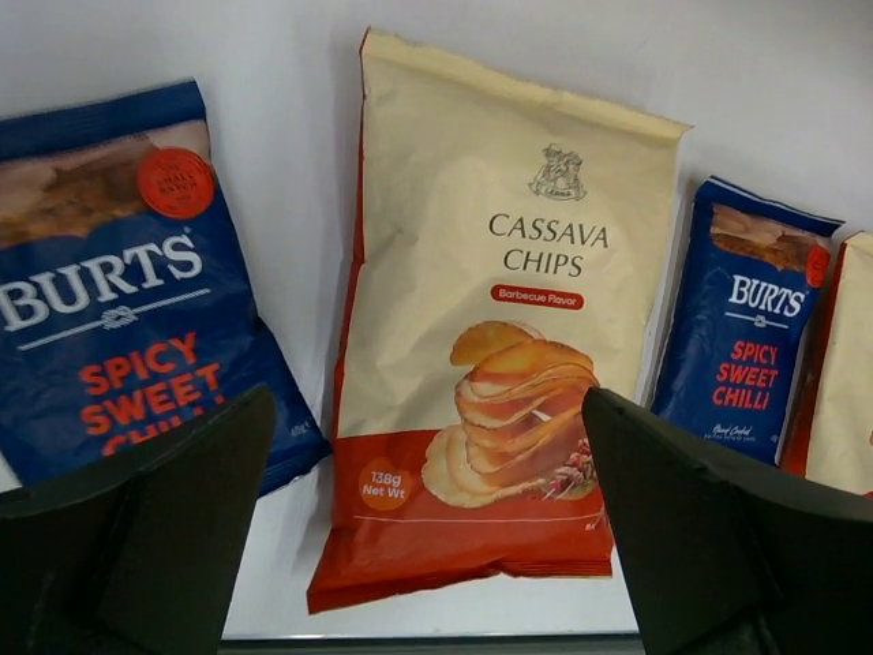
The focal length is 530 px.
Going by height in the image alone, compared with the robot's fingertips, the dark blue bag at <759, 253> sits higher.
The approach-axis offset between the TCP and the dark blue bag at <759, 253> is 7.4 in.
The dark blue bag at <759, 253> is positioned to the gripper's right.
